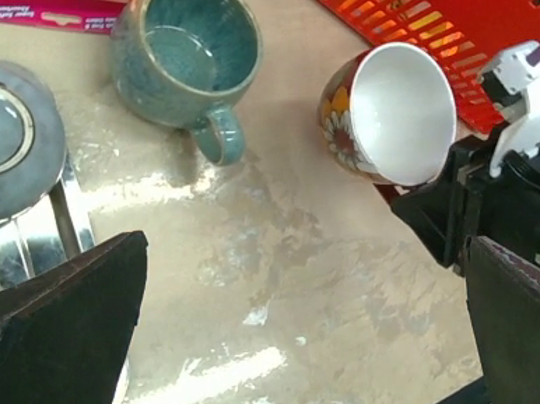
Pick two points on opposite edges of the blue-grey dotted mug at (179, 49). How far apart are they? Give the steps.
True size: about 9.9 cm
Edges: (121, 13), (245, 90)
Size in pixels = sqrt((245 - 121)^2 + (90 - 13)^2) = 146 px
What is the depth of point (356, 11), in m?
0.544
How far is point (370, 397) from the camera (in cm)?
49.8
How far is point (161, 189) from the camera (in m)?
0.430
